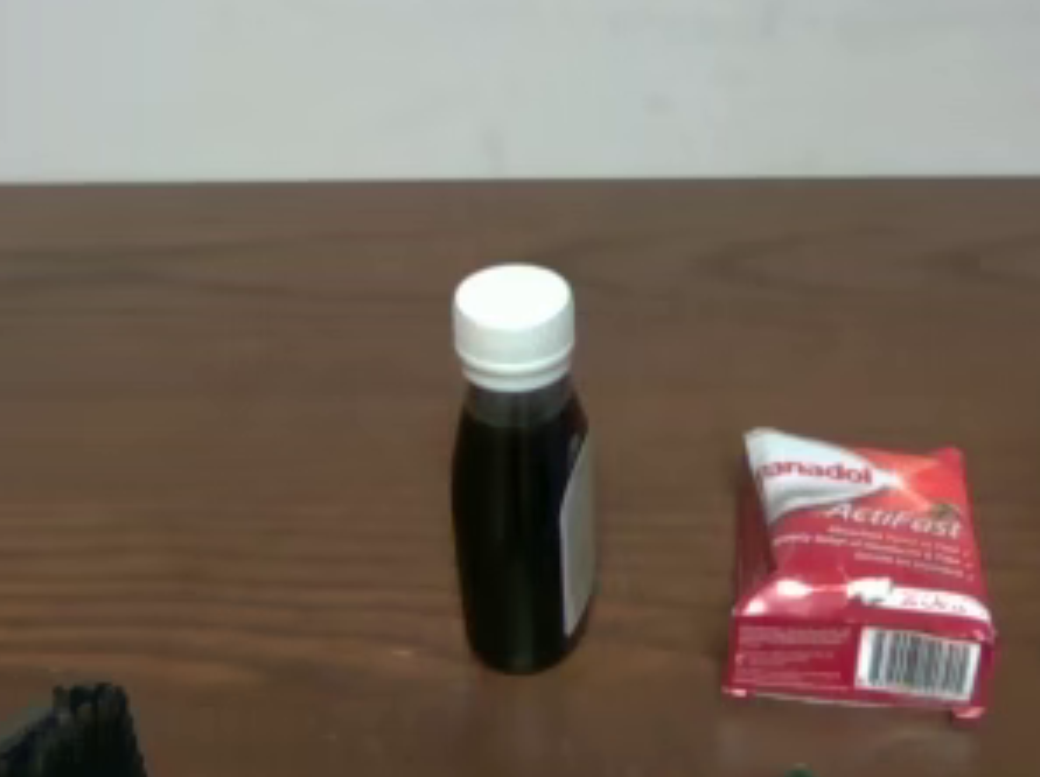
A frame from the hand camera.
Operator: Hey, how wide's the bottle at <523, 519>? (Unit: centimetres)
Robot: Approx. 3.6 cm.
Operator: From where this photo was taken, how far away is the bottle at <523, 519>? (Unit: centimetres)
Robot: Approx. 29.3 cm.
